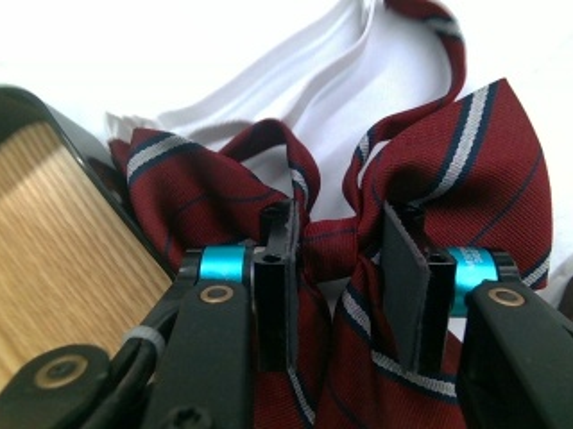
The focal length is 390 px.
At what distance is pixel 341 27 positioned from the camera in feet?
0.45

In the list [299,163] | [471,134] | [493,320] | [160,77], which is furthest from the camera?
[160,77]

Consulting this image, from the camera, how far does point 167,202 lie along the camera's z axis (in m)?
0.10

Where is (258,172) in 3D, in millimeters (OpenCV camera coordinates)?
(-8, -13, 120)

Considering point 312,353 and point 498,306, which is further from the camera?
point 312,353

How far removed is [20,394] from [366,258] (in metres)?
0.07

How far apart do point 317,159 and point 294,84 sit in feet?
0.10

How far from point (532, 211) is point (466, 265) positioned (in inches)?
0.94

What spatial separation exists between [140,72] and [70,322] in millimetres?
90

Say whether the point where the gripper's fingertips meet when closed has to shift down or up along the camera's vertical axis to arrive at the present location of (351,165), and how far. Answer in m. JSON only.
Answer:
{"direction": "up", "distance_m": 0.021}

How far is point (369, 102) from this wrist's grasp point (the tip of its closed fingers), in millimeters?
52

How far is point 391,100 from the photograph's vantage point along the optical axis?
0.13 meters

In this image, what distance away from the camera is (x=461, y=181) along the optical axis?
85 millimetres

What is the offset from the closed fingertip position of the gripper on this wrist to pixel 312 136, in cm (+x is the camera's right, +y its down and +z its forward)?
(-0.5, -3.4, 2.0)

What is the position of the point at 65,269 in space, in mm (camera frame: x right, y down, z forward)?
(-70, 17, 125)

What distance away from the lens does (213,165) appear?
93 millimetres

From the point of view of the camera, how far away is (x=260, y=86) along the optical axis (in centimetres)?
13.8

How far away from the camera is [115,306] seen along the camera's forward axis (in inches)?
4.79

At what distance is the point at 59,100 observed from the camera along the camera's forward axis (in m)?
0.15

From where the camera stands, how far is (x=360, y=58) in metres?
0.14

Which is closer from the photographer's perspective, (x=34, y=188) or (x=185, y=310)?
(x=185, y=310)

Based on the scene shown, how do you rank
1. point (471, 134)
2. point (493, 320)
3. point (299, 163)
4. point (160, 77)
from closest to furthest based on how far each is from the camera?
1. point (493, 320)
2. point (471, 134)
3. point (299, 163)
4. point (160, 77)

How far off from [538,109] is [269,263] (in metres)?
0.11

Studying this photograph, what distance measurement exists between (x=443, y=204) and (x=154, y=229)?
0.225 ft

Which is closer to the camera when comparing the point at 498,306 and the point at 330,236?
the point at 498,306

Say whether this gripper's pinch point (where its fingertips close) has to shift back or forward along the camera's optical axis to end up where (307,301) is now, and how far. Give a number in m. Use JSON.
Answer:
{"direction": "back", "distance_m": 0.018}

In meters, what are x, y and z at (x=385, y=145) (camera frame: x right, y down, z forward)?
(0.024, -0.016, 0.092)
